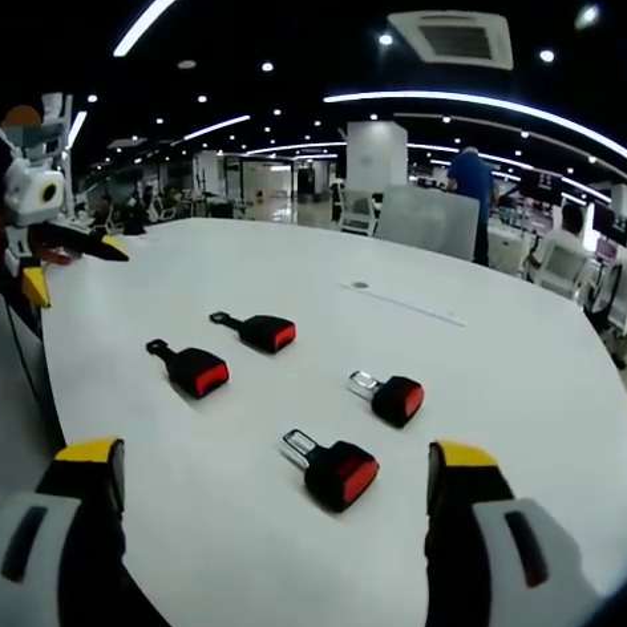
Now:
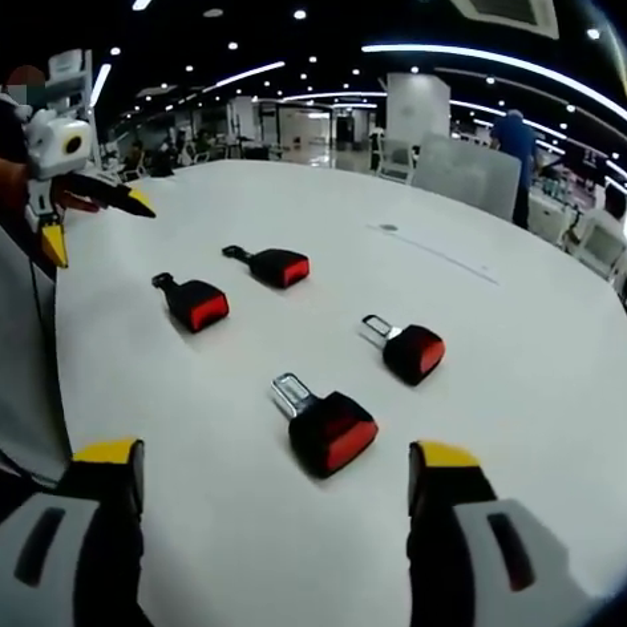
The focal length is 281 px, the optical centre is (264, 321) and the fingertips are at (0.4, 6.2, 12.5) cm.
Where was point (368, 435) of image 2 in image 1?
[372, 472]
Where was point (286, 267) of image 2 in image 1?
[275, 333]
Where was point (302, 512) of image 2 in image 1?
[325, 542]
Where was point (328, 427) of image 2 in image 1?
[340, 468]
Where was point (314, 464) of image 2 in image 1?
[330, 502]
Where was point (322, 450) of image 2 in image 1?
[339, 487]
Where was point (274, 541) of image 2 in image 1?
[307, 569]
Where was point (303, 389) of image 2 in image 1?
[310, 442]
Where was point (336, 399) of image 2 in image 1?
[341, 446]
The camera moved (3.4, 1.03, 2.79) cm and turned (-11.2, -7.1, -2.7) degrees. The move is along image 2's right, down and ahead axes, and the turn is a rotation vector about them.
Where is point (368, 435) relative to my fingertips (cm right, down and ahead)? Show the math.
Same point in image 1: (372, 472)
Lens distortion: too large to triangulate
Depth ≈ 16.4 cm
Right of the camera ≈ 6.8 cm
Down from the camera ≈ 7.4 cm
Offset = (right, down, depth) − fingertips = (6.8, 7.4, 16.4) − (0.4, 6.2, 12.5) = (6.4, 1.2, 3.9) cm
Between the fingers? no
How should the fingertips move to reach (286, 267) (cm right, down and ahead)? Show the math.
Same point in image 1: (275, 333)
Lens distortion: small
Corrected for the turn = (275, 333) rotated by (11.2, 7.1, 2.7) degrees = (311, 279)
Disparity in x = 311 − 286 = 25 px
Pixels from centre = 311 − 264 = 47 px
Depth = (focal length × move right − pixels from centre × move ahead) / disparity = (281 × 3.4 − 47 × 2.79) / 25 = (955.4 − 131.13) / 25 = 824.27 / 25 = 33.0 cm
Right of the camera = (x − centre x) × depth / focal length = (286 − 264) × 33.0 / 281 = 2.6 cm
Down from the camera = (y − centre y) × depth / focal length = (267 − 321) × 33.0 / 281 = -6.3 cm
Offset = (right, down, depth) − fingertips = (2.6, -6.3, 33.0) − (0.4, 6.2, 12.5) = (2.2, -12.5, 20.5) cm
Between the fingers? no
